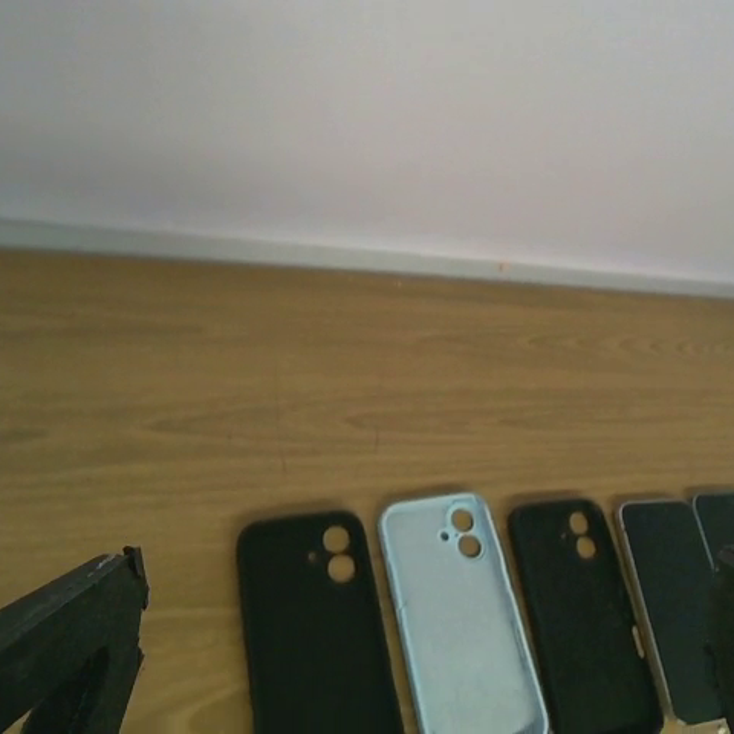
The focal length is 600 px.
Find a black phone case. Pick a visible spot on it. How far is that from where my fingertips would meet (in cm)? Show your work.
Where the fingertips would meet: at (423, 588), depth ≈ 9.5 cm
Black phone case: at (320, 673), depth ≈ 32.4 cm
Forward = object depth - fingertip depth = 32.4 - 9.5 = 22.9 cm
Right of the fingertips ≈ -5.4 cm
Down from the fingertips ≈ 12.9 cm
Distance = √(forward² + right² + down²) = √(22.9² + (-5.4)² + 12.9²) = 26.8 cm
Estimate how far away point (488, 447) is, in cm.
43.6
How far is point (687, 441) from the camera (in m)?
0.505
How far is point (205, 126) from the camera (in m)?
0.363
